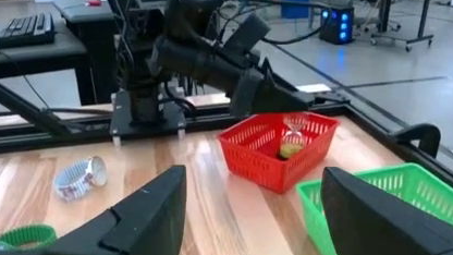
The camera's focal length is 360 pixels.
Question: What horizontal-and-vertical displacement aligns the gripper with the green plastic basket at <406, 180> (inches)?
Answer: Right: 7.8 in, then down: 5.8 in

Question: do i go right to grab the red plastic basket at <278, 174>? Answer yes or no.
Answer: Yes

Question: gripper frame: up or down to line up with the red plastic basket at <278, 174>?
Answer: Down

